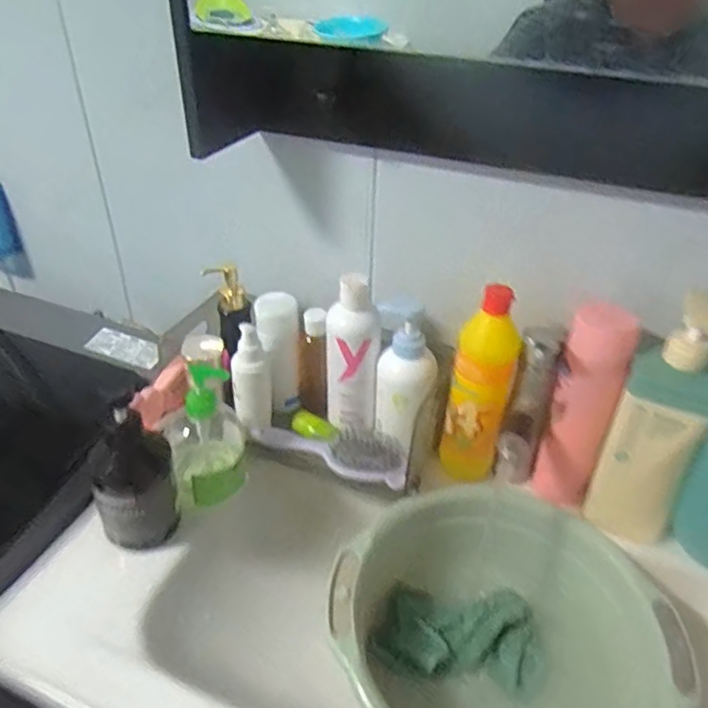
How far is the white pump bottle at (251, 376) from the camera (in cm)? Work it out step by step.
Opposite edges: (247, 323), (253, 429)
Actual size ~ 11.9 cm
Size in pixels = sqrt((253 - 247)**2 + (429 - 323)**2) = 106 px
Focal length ~ 620 px
Depth = focal length * actual size / size in pixels = 620 * 11.9 / 106 = 69.6 cm
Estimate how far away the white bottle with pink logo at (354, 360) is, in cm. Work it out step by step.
Opposite edges: (353, 273), (353, 427)
Actual size ~ 17.2 cm
Size in pixels = 427 - 273 = 154 px
Depth = focal length * actual size / size in pixels = 620 * 17.2 / 154 = 69.2 cm
